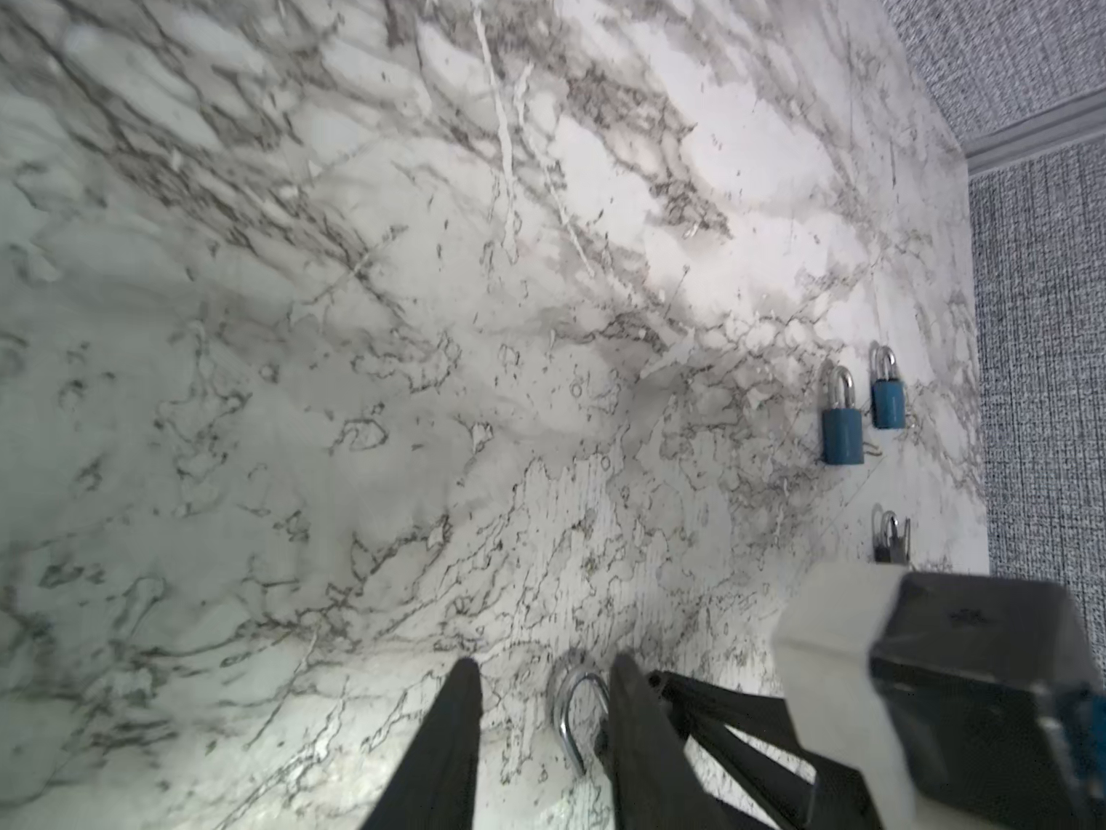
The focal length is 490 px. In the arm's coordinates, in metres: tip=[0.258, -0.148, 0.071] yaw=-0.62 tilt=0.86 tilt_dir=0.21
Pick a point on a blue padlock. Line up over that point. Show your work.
Blue padlock: at (843, 449)
Going straight down, the gripper lands at: (403, 614)
Gap right in the image ≈ 0.284 m
Gap up in the image ≈ 0.052 m
Image right, in the arm's axes = (cos(yaw), sin(yaw)) = (cos(-0.62), sin(-0.62)) = (0.814, -0.581)
Image up, in the arm's axes = (-sin(yaw), cos(yaw)) = (0.581, 0.814)
Move = gap right · image right + gap up · image up = 0.284 · (0.814, -0.581) + 0.052 · (0.581, 0.814) = (0.261, -0.123) m
New position = tip + move = (0.258, -0.148) + (0.261, -0.123) = (0.519, -0.271) m
Length of the move = √(0.261² + (-0.123)²) = 0.289 m
Already lined up (within 0.02 m)? 0.289 ≥ 0.02, so no
